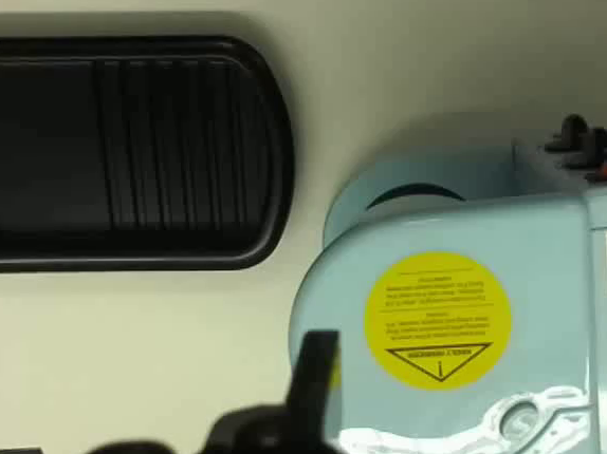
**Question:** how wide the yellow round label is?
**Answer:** about 6.5 cm

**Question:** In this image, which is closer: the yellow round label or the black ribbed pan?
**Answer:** the yellow round label

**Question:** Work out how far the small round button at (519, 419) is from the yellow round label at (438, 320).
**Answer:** about 6.1 cm

